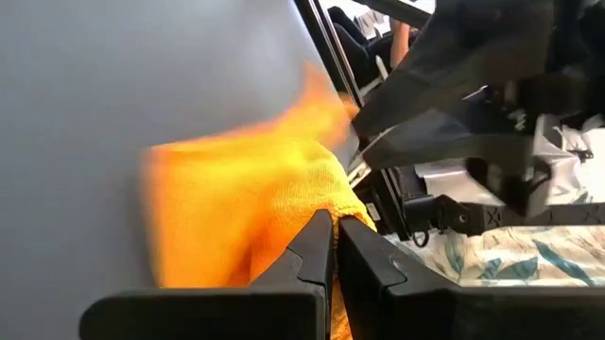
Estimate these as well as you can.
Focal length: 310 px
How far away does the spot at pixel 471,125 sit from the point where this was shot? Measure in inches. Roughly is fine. 6
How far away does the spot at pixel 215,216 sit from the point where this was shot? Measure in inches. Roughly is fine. 4
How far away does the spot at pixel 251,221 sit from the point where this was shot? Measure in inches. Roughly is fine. 4
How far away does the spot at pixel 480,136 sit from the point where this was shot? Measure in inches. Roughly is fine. 6
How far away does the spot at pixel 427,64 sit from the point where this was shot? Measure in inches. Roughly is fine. 5
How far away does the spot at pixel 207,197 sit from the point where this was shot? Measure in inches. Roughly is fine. 4
